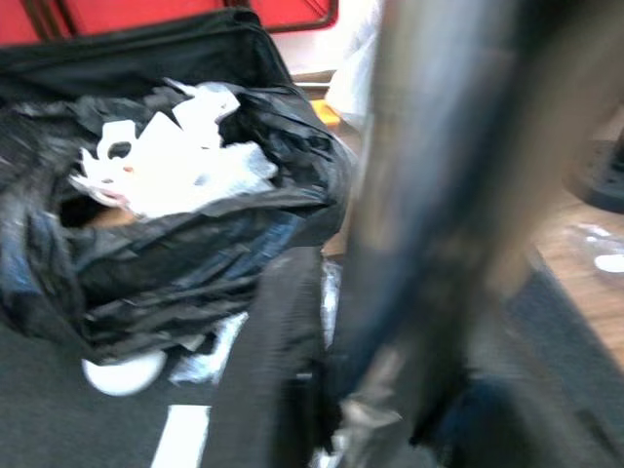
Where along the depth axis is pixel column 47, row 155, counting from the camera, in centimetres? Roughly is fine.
58 centimetres.
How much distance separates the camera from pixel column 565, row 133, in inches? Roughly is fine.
2 inches.
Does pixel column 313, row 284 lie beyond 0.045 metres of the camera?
Yes.
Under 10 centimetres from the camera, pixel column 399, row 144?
Yes.
